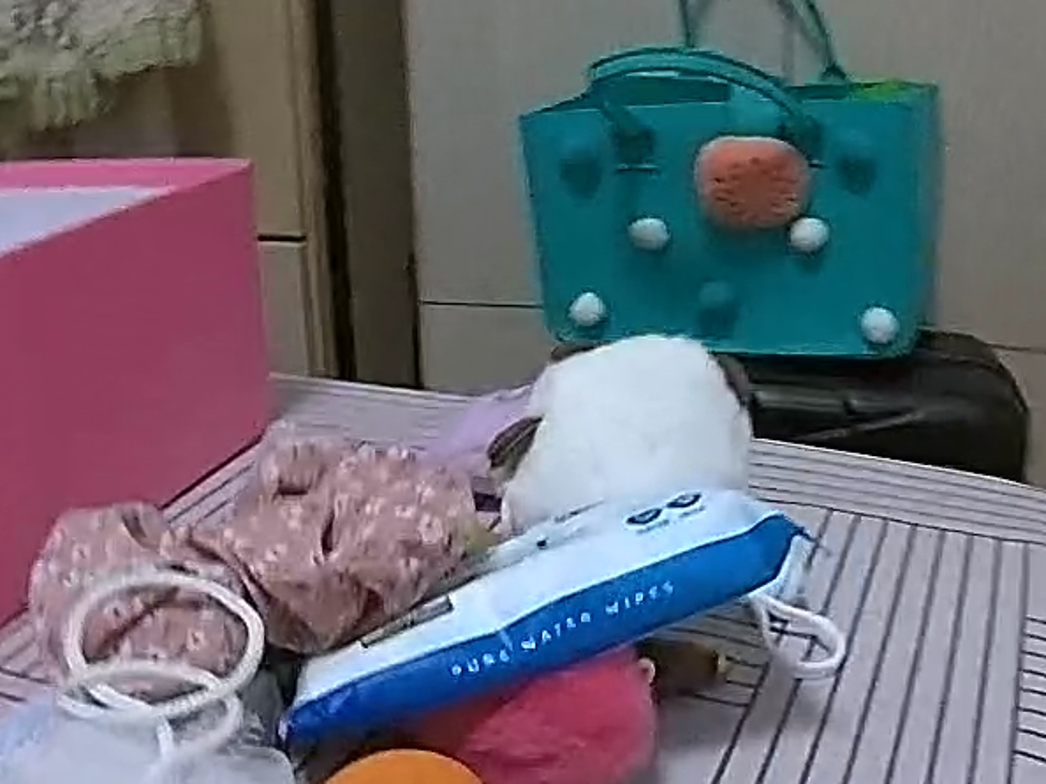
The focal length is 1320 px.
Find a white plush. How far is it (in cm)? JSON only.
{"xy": [638, 413], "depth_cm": 35.6}
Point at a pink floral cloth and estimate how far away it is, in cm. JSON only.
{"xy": [335, 539], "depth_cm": 29.5}
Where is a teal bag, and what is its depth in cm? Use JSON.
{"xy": [707, 198], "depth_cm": 89.1}
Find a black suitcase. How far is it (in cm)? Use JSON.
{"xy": [951, 406], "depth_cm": 91.4}
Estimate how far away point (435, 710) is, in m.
0.279
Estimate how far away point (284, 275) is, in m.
1.408
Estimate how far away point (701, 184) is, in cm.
88.8
